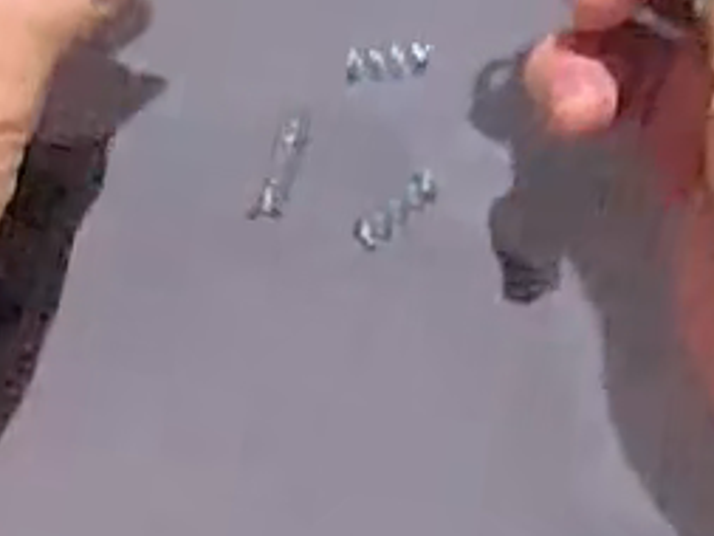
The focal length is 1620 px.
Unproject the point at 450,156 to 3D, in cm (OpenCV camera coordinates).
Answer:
(1.9, -2.3, 34.1)

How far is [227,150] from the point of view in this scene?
33.6 cm

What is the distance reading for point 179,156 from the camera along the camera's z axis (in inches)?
13.16

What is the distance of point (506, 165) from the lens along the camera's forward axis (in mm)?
341

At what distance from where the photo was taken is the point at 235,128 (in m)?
0.338

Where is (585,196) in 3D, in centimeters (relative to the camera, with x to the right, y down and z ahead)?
(4.7, -1.5, 33.8)

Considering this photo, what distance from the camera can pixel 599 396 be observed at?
324 mm

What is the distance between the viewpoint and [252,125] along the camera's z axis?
339 millimetres

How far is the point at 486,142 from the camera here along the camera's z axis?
34.3 cm

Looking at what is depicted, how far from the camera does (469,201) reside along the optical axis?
1.109ft

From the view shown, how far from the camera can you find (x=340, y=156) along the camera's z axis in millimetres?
339

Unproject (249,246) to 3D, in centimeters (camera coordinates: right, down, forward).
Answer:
(-2.2, -0.4, 33.0)

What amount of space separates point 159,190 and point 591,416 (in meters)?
0.098
